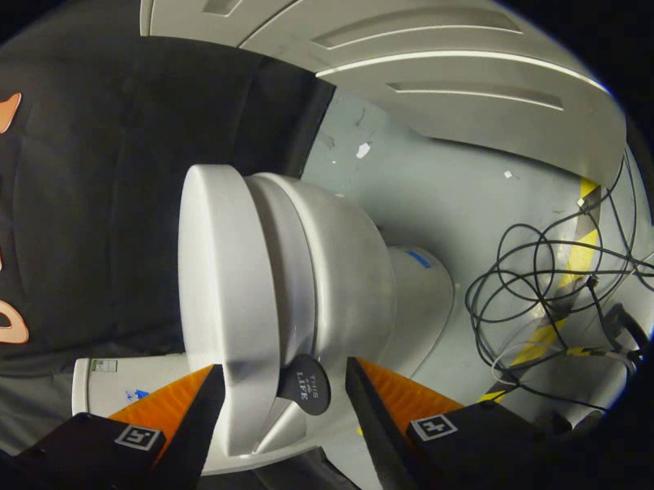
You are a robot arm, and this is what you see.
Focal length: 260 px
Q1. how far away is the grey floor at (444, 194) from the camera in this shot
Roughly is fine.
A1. 0.51 m

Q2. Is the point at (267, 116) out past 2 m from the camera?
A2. no

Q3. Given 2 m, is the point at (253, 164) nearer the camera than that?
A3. yes

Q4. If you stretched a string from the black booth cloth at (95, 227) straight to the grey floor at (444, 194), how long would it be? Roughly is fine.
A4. 1.16 m

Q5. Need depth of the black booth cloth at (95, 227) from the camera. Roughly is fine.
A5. 0.71 m

